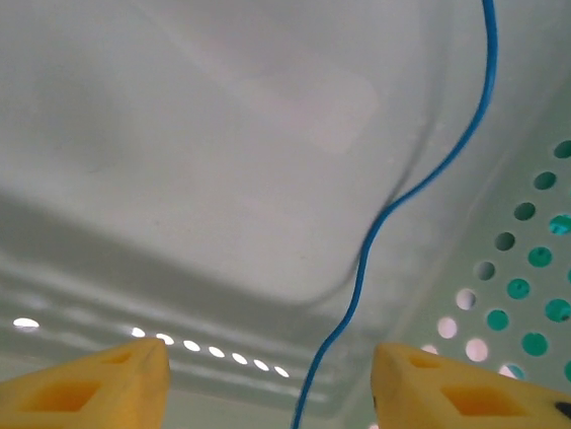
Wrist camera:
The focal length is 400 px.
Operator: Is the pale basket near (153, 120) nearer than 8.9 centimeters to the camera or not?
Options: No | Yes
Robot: No
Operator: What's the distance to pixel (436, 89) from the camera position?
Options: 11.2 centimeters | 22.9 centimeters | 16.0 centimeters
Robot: 16.0 centimeters
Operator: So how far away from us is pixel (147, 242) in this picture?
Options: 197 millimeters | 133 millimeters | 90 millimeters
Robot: 133 millimeters
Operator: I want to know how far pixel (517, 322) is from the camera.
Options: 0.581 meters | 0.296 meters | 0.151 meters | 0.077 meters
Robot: 0.151 meters
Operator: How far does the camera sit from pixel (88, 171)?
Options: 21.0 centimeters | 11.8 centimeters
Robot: 11.8 centimeters
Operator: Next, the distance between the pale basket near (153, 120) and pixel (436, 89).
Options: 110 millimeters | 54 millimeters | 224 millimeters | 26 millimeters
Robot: 110 millimeters
